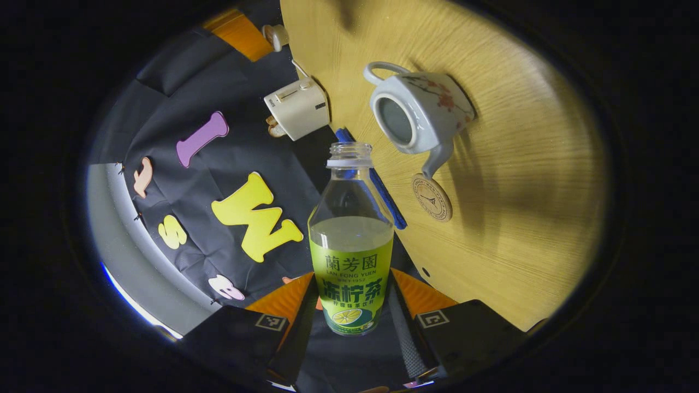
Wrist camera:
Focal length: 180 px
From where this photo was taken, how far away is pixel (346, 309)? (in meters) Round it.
about 0.11 meters
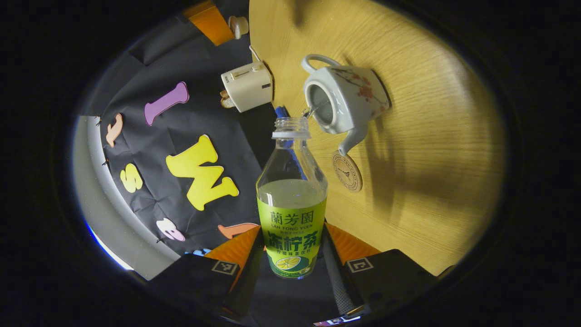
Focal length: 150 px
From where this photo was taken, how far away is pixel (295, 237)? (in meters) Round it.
about 0.10 meters
